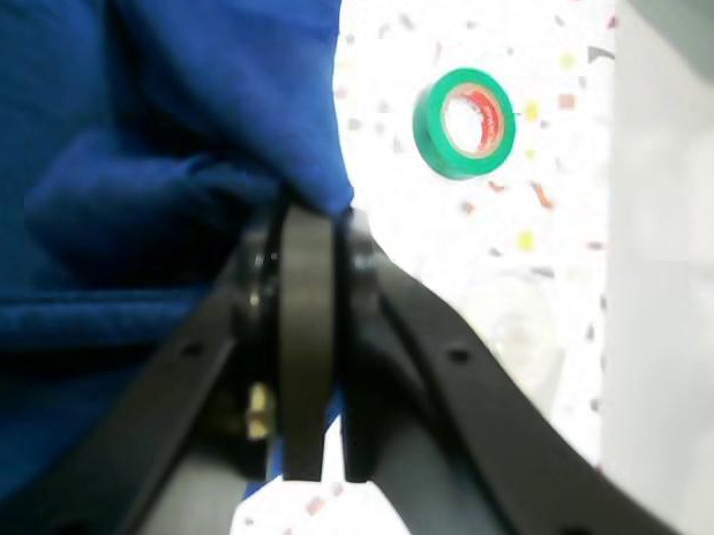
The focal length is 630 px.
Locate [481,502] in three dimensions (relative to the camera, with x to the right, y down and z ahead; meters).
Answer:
(0.012, 0.023, 0.061)

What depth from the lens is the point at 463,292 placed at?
32.9 centimetres

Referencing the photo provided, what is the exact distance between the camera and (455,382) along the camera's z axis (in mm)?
77

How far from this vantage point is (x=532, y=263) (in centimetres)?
35.0

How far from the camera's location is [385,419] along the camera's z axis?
3.52 inches

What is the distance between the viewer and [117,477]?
61 millimetres

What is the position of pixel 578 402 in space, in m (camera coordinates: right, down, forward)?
(0.123, 0.076, 0.357)

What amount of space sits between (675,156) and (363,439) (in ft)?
1.242

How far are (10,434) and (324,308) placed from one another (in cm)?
18.6

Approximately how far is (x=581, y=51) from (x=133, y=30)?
25.2 cm

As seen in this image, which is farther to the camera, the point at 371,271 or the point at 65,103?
the point at 65,103

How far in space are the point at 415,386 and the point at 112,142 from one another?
21.5cm

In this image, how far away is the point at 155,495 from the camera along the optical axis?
5.9cm

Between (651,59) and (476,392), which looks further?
(651,59)

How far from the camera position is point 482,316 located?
1.012 feet

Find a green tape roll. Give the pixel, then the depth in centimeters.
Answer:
(464, 123), 33.6 centimeters

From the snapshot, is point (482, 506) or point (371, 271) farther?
point (371, 271)

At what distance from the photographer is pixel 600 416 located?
0.364m
